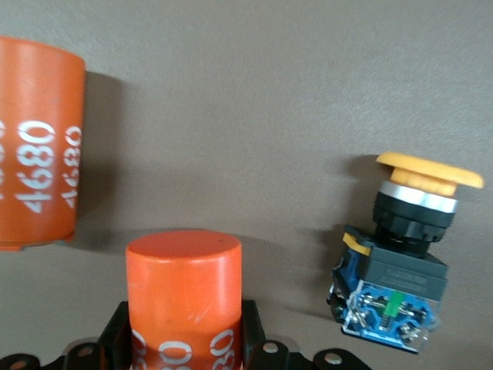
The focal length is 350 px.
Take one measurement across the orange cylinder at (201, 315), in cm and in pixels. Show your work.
Physical size ≈ 4.3 cm
Endpoints: (129, 315), (240, 315)
Size in the image = 240 - 129 = 111 px
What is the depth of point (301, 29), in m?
0.152
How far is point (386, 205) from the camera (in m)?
0.142
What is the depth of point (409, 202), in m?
0.134
